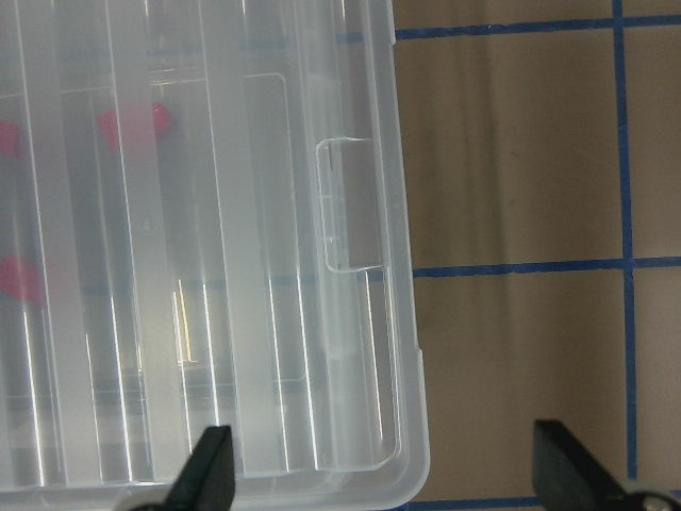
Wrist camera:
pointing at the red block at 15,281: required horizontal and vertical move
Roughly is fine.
10 in left, 1 in up
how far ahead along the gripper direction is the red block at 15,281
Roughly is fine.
About 8 in
